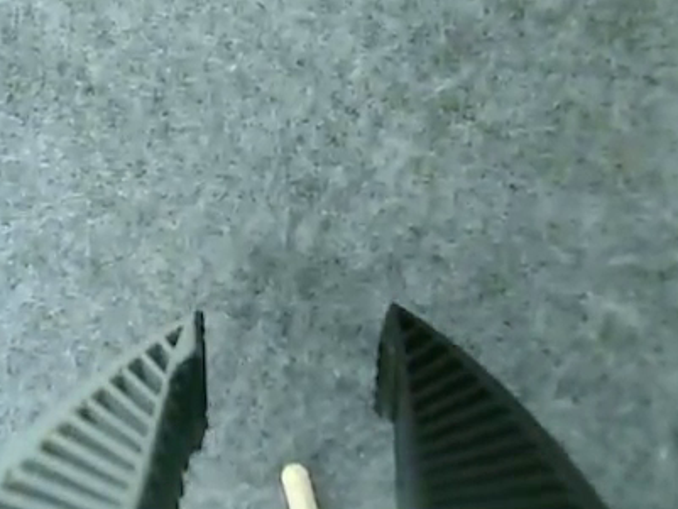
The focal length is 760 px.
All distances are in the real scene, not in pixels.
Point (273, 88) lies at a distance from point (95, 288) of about 57 mm.
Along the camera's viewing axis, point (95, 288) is 158 mm out.
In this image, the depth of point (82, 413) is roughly 99 mm.
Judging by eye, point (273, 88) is 162 mm from the camera.
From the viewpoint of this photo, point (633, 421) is 168 mm away.
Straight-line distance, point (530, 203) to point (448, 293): 26 mm.
